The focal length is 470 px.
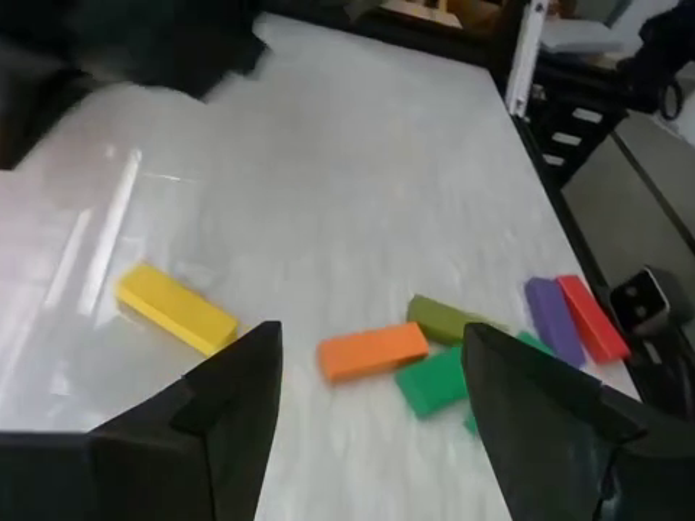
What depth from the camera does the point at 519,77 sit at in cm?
62.2

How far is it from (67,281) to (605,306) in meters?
0.413

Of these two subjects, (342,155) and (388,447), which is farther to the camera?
(342,155)

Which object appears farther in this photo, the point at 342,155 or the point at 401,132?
the point at 401,132

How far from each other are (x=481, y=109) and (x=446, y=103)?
4.9 cm

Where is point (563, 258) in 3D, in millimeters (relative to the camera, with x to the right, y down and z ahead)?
(200, -2, 448)

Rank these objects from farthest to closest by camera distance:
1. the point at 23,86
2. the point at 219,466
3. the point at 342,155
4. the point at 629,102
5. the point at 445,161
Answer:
1. the point at 629,102
2. the point at 445,161
3. the point at 342,155
4. the point at 23,86
5. the point at 219,466

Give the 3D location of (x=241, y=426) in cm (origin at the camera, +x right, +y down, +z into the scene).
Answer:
(-1.7, 2.6, 7.3)

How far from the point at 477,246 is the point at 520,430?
13.94 inches

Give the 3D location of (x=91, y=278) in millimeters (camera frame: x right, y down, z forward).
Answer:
(-164, 12, 289)

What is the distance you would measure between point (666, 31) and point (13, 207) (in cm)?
81.2

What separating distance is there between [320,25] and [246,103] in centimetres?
22.5

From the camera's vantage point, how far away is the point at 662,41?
2.256 ft

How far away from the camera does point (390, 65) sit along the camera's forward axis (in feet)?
1.955

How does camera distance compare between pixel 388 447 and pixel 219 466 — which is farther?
pixel 388 447

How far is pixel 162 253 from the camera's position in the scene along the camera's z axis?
0.317 m

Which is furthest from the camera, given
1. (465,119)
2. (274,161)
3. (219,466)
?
(465,119)

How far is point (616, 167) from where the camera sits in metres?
2.431

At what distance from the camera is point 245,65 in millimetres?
178

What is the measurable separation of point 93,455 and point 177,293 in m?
0.261

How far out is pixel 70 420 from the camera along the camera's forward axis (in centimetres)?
23.5

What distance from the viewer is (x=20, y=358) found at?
9.68 inches

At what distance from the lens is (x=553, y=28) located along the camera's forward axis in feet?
3.466
